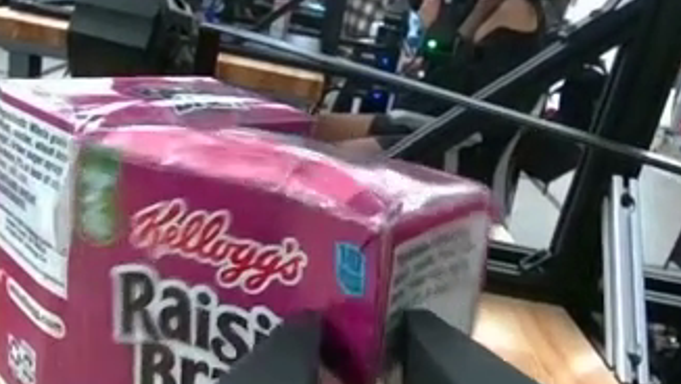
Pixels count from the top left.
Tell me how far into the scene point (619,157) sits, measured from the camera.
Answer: Maybe 506 mm.
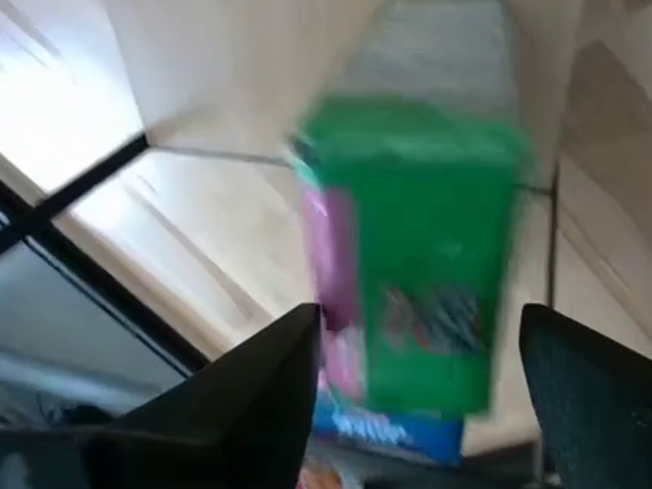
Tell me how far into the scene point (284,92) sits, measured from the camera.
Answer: Maybe 225 mm.
